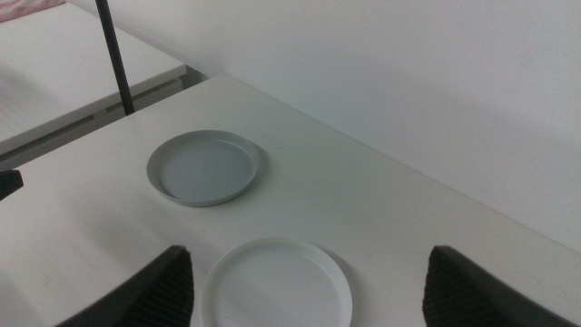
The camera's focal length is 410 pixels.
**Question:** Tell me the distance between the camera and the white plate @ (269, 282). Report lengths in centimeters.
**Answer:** Somewhere near 52.8 cm.

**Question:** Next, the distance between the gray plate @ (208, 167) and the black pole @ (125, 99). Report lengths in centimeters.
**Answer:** My estimate is 26.8 cm.

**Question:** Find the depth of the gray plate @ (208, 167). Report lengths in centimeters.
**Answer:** Around 69.9 cm.

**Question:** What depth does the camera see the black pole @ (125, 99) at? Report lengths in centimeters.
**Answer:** The depth is 83.0 cm.

